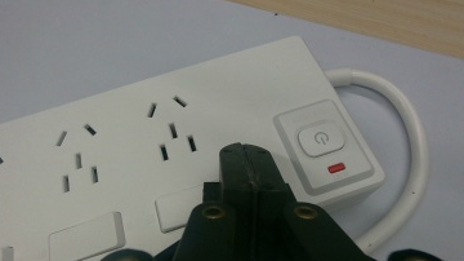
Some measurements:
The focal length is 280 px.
Measured end to end, the power button is approximately 1.7 centimeters.
From the image, the width of the power button is estimated at 1.2 centimeters.
From the lens, the power button is about 11.6 centimeters away.
The camera sees the white power strip at a depth of 12.0 centimeters.
